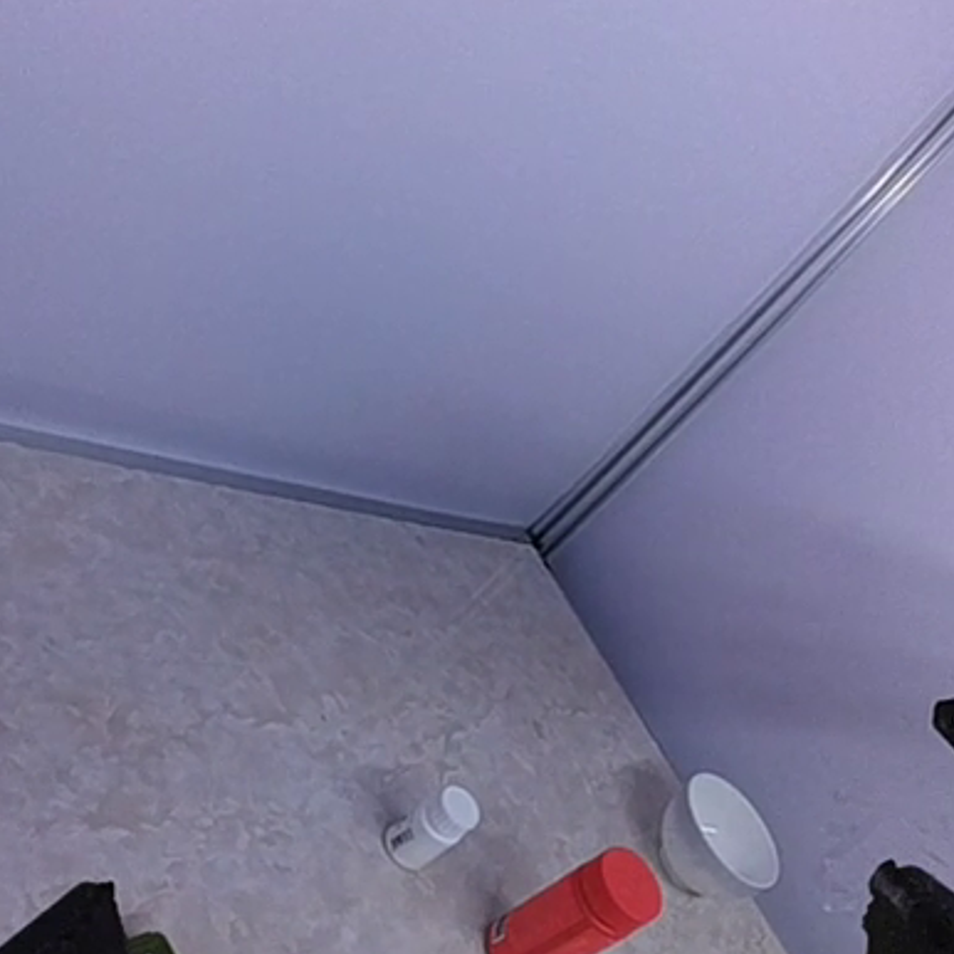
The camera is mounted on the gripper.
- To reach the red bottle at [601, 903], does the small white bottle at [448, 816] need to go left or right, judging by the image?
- right
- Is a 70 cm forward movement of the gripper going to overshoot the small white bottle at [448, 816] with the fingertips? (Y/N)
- Y
